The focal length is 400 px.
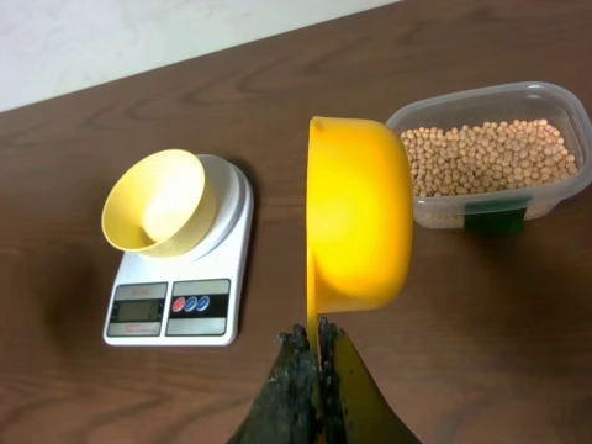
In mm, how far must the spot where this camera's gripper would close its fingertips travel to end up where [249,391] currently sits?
286

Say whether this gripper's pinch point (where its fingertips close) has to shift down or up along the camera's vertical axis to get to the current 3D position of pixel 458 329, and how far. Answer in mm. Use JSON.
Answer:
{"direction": "down", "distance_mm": 53}

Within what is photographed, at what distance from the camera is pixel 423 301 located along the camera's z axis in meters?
0.342

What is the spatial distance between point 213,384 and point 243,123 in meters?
0.330

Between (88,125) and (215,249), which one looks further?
(88,125)

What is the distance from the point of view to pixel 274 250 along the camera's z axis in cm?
42.1

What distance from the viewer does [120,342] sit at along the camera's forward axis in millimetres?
410

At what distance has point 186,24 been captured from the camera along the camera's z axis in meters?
0.621

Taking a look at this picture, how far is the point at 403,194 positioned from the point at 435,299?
0.874 feet

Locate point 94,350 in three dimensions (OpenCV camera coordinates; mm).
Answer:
(-216, 138, 432)

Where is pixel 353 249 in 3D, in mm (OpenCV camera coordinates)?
(14, 7, 97)

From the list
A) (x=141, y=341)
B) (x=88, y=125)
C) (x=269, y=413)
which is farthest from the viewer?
(x=88, y=125)

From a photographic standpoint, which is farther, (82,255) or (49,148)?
(49,148)

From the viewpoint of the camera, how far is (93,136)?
2.139 feet

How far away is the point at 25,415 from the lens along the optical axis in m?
0.420

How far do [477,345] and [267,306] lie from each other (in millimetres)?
189

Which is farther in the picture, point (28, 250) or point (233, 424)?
point (28, 250)

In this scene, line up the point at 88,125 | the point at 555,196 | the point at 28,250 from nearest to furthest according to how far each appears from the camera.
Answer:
the point at 555,196 < the point at 28,250 < the point at 88,125

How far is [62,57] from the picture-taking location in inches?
27.14

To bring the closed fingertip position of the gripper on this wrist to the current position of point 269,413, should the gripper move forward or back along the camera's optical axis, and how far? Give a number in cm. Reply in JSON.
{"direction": "back", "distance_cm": 3.4}

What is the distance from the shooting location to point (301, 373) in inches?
2.82

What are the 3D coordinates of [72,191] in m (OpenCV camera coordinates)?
(-0.329, -0.044, 0.593)

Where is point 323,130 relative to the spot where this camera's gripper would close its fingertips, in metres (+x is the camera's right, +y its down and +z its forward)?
(0.006, -0.060, 0.016)

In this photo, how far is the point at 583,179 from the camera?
280 mm

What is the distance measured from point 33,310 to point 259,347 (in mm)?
313

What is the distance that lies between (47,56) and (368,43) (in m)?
0.547

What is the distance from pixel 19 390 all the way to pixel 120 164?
0.309 m
